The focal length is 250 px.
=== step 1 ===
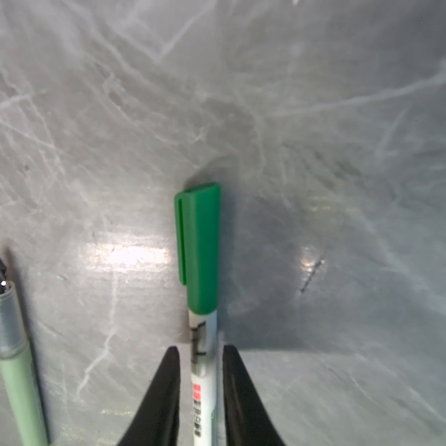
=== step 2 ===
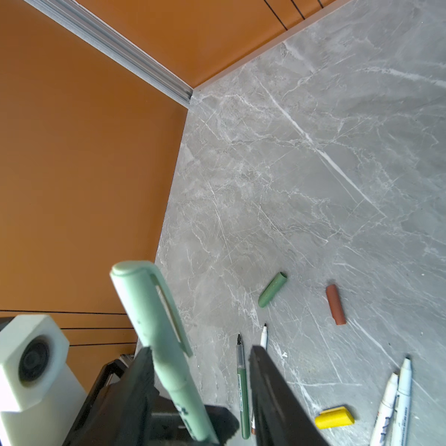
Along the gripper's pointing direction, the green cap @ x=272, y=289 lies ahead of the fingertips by 21.4 centimeters.
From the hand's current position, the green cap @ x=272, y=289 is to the right.
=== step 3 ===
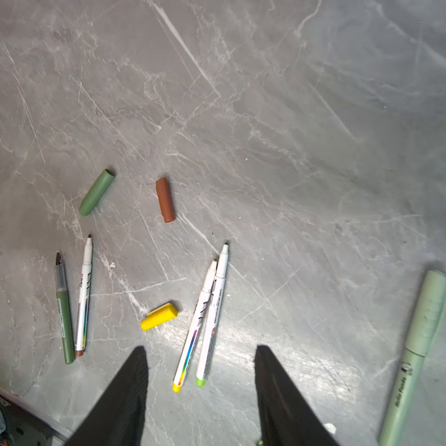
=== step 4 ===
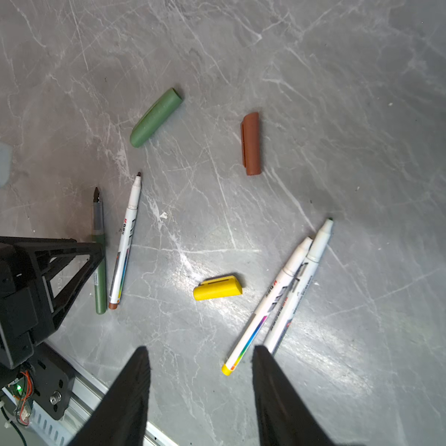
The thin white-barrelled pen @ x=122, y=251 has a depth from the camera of 23.9 centimeters.
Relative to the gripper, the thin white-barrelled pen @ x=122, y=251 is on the left.
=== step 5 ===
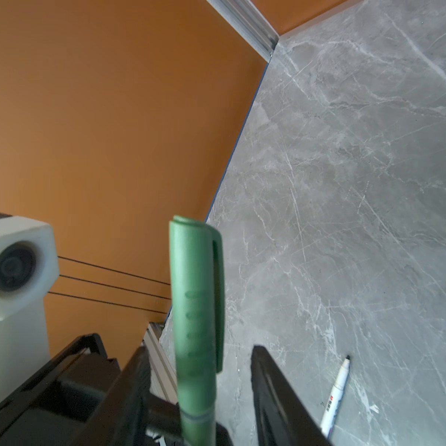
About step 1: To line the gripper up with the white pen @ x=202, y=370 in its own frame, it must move 0.3 centimeters down.
